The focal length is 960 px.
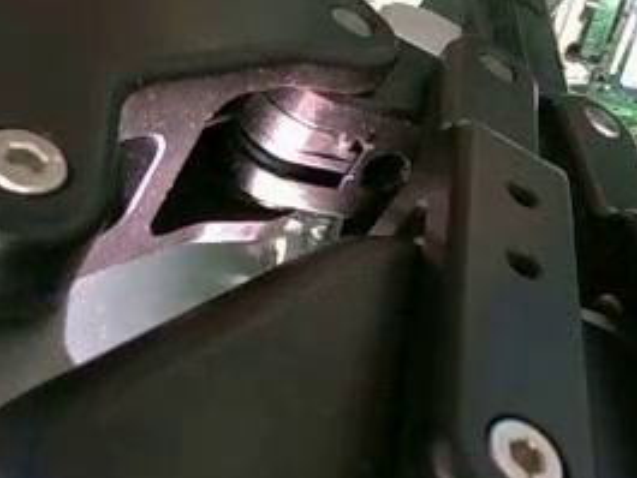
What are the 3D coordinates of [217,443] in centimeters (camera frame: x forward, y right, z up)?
(6.8, -0.7, -1.4)

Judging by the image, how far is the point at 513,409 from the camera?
73mm

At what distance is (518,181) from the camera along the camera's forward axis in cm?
10.1

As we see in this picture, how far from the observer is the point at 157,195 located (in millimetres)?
107

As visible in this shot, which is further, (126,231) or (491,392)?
(126,231)

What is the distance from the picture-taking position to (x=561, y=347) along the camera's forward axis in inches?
3.21

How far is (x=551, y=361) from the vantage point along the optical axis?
79mm

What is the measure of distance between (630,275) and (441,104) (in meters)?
0.032

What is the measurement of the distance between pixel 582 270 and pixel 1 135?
0.069 m

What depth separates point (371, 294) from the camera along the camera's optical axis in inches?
3.44

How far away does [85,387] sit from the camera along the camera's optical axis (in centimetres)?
6.8

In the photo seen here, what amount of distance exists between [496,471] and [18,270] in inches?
1.52

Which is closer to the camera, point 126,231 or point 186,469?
point 186,469

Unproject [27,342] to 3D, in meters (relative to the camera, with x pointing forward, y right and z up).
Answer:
(0.079, -0.023, -0.008)

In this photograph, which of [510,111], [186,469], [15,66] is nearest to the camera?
[186,469]

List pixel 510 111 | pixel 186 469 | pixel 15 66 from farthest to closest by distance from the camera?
pixel 510 111 → pixel 15 66 → pixel 186 469

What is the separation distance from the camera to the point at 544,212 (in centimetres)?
9.9

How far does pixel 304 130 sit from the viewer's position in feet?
0.387

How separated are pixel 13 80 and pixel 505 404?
0.164 feet

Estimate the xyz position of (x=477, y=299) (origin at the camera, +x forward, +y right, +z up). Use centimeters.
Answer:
(8.1, 1.4, -0.5)

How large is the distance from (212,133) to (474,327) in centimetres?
5.3

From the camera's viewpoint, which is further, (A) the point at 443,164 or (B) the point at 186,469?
(A) the point at 443,164
